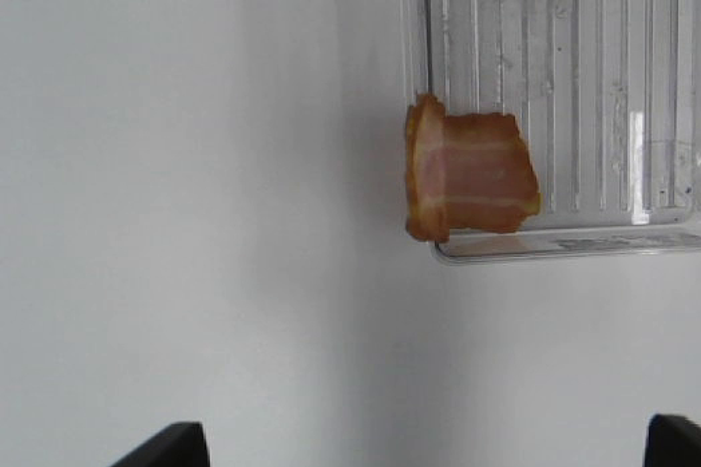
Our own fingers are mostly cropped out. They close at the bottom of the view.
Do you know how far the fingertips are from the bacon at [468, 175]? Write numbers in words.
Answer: Seventeen centimetres
